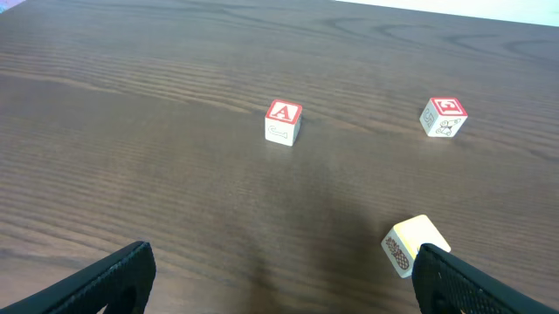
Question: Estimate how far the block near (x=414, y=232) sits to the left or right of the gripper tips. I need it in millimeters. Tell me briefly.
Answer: Roughly 95 mm right for the block near (x=414, y=232).

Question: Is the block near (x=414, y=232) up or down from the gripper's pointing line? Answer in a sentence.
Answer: You'd move down.

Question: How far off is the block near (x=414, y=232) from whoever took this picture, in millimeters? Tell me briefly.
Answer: Close to 199 mm.

